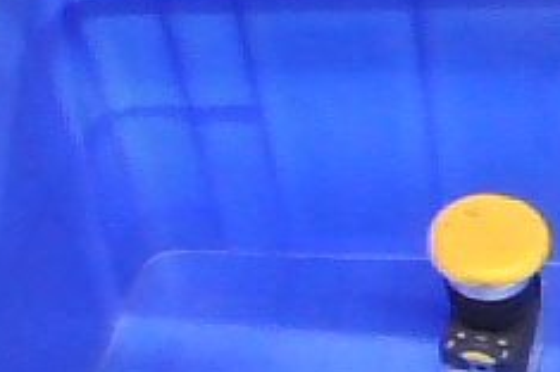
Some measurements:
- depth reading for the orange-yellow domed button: 36.0 cm
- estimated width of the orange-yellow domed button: 3.7 cm
